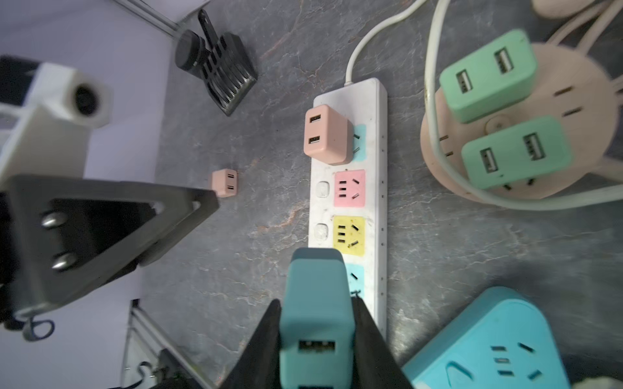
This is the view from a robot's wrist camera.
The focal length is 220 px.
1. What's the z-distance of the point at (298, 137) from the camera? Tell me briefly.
Around 11.9 inches.
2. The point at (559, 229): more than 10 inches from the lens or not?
No.
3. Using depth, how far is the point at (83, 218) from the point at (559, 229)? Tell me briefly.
~12.0 inches
